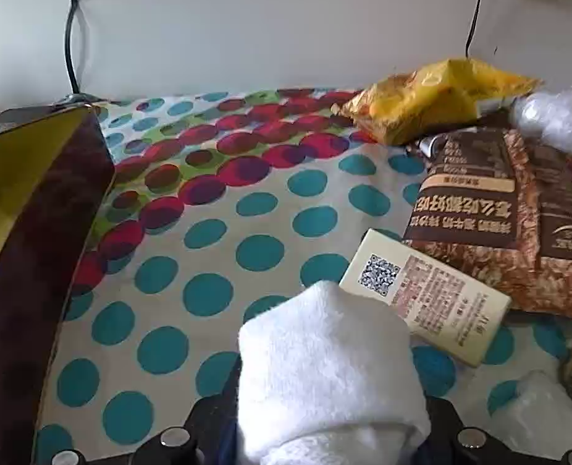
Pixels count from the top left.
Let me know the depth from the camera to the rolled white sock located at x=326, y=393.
Maybe 7.8 cm.
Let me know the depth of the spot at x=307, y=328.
Maybe 9.3 cm.
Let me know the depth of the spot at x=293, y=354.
Maybe 8.9 cm.
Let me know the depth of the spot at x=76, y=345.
Maybe 16.0 cm.
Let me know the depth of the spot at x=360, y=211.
Maybe 20.6 cm.
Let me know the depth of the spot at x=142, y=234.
Maybe 21.1 cm.
